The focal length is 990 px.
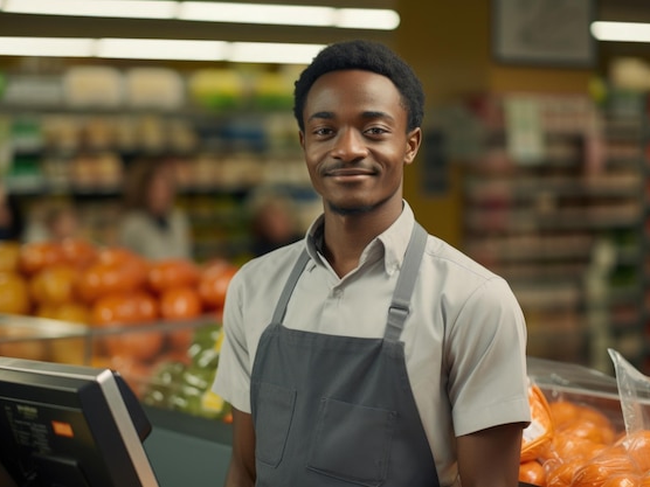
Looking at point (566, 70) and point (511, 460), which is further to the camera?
point (566, 70)

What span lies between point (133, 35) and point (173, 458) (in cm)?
989

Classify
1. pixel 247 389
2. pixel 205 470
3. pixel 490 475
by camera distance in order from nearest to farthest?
pixel 490 475 < pixel 247 389 < pixel 205 470

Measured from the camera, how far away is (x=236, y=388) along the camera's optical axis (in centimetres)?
193

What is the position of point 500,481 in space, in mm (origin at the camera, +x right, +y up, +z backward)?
(287, -389, -1608)

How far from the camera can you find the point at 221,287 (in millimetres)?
3851

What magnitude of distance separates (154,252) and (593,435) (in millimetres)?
4788

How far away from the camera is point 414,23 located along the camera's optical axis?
9069 millimetres

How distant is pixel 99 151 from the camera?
30.1ft

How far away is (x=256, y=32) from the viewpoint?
12.6m

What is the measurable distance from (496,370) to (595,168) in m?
8.31

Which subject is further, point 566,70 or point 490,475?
point 566,70

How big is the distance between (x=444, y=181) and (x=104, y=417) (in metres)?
7.80

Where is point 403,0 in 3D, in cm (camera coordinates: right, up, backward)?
(73, 224, -909)

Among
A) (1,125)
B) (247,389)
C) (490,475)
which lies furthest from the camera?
(1,125)

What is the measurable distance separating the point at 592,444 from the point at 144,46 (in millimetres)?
10325

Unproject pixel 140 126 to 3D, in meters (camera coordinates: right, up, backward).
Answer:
(-1.74, 1.10, -9.33)

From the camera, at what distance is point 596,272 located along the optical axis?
9.48 metres

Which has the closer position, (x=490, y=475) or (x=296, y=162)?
(x=490, y=475)

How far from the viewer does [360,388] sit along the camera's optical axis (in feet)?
5.54

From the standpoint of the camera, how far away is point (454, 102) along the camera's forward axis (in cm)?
903

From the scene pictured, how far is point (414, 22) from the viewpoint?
357 inches

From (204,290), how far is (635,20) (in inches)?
413
